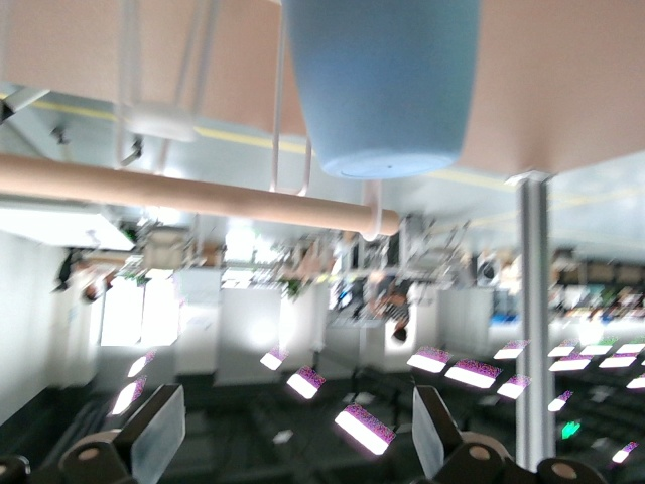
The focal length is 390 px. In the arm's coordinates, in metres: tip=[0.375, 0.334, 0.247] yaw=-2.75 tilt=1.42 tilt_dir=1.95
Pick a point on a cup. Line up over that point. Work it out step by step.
Cup: at (382, 85)
Spot straight below the gripper: above the image
Error right in the image ≈ 0.027 m
Error up in the image ≈ 0.036 m (measured in the arm's xy plane; from this camera angle, the point appears below the landing spot)
Image right, in the arm's axes = (cos(yaw), sin(yaw)) = (cos(-2.75), sin(-2.75)) = (-0.924, -0.382)
Image up, in the arm's axes = (-sin(yaw), cos(yaw)) = (0.382, -0.924)
Move = error right × image right + error up × image up = 0.027 × (-0.924, -0.382) + 0.036 × (0.382, -0.924) = (-0.011, -0.044) m
Target = tip + move = (0.375, 0.334) + (-0.011, -0.044) = (0.364, 0.290) m
Length of the move = √((-0.011)² + (-0.044)²) = 0.045 m
Already lined up (within 0.02 m)? 0.045 ≥ 0.02, so no
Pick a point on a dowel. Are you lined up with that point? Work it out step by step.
Dowel: at (192, 193)
Spot straight below the gripper: above the image
Error right in the image ≈ -0.048 m
Error up in the image ≈ 0.004 m
Image right, in the arm's axes = (cos(yaw), sin(yaw)) = (cos(-2.75), sin(-2.75)) = (-0.924, -0.382)
Image up, in the arm's axes = (-sin(yaw), cos(yaw)) = (0.382, -0.924)
Move = error right × image right + error up × image up = -0.048 × (-0.924, -0.382) + 0.004 × (0.382, -0.924) = (0.046, 0.015) m
Target = tip + move = (0.375, 0.334) + (0.046, 0.015) = (0.421, 0.349) m
Length of the move = √(0.046² + 0.015²) = 0.048 m
Lined up (within 0.02 m)? 0.048 ≥ 0.02, so no
